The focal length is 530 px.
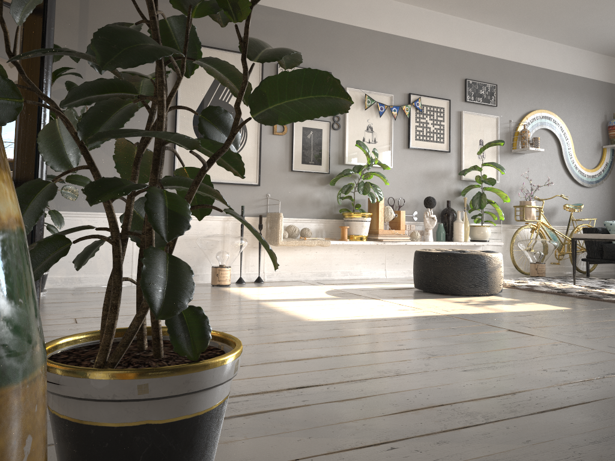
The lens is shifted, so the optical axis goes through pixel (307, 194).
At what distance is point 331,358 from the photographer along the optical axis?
209 cm

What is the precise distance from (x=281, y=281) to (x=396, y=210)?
1528mm

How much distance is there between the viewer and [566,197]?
20.8 feet

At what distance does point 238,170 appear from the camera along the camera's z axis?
1.03 metres

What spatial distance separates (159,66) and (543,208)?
662 centimetres

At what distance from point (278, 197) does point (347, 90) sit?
1.34 m

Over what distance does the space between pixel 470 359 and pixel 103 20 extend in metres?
3.89

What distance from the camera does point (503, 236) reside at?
20.9 ft

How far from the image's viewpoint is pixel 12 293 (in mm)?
320

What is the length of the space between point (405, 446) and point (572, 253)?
14.4 feet

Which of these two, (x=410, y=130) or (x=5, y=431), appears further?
(x=410, y=130)

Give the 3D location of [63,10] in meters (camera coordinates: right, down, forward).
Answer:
(-1.97, -1.48, 4.28)

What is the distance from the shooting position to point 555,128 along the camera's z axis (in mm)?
6829

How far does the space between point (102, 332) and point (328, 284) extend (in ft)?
12.8

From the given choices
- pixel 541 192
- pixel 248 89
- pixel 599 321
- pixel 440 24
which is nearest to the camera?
pixel 248 89

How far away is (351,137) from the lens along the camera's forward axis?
5.44 metres

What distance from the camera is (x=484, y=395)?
166cm

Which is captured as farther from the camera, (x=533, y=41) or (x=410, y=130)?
(x=533, y=41)

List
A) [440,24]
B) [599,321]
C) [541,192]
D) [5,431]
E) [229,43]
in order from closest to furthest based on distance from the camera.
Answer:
1. [5,431]
2. [599,321]
3. [229,43]
4. [440,24]
5. [541,192]

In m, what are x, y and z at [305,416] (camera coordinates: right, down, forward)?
(0.00, 0.61, 1.45)

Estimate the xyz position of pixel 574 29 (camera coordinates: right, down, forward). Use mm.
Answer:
(3269, -2015, 6506)

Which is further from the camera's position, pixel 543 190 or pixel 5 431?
pixel 543 190

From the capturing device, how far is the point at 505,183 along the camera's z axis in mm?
6439
